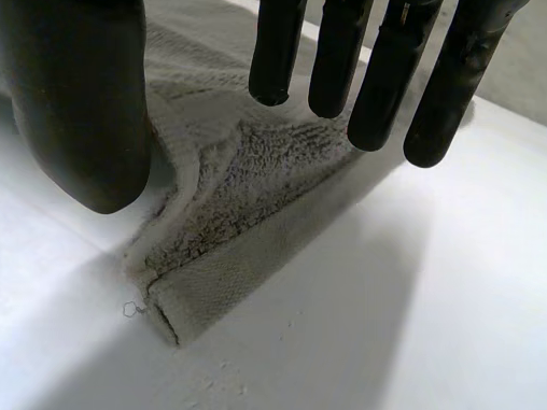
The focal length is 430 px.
**From where the camera is, is the spot at pixel 532,58 the more distant one compared to the spot at pixel 514,146?**
Yes

**Guess how far the spot at pixel 318,349 is from the lens. Answer in centimetres. No need to be exact. Number only.**
13

**How much distance separates the camera from the spot at pixel 25,294 in centimetres? No need to be exact. Number only.**
11

**what's the real distance the spot at pixel 532,58 to the spot at pixel 318,349
Answer in centimetres. No need to be exact. Number only.**
54

**Work out how far the spot at pixel 420,306 is from the camera's viewpoint. Answer in centimetres. No need to be exact. Number only.**
16

**Depth to the spot at pixel 422,195, please. Answer in centimetres. No need to be exact. Number only.**
23

**In this picture, how far from the camera is the spot at pixel 432,362 in centimetres? No need to be exact. Number only.**
14

